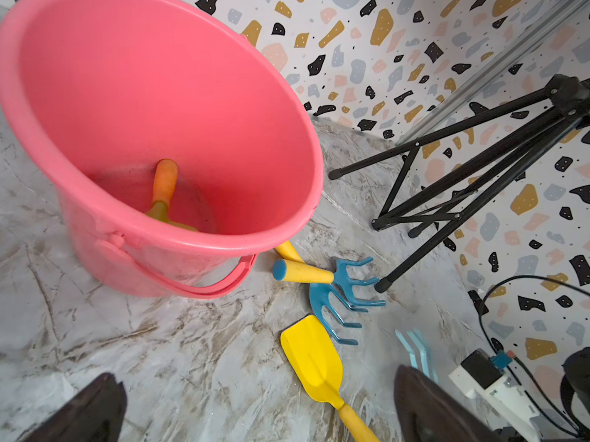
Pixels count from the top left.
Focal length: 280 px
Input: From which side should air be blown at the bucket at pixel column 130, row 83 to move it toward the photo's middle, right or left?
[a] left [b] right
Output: a
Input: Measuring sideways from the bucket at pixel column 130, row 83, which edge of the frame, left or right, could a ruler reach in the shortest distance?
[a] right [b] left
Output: b
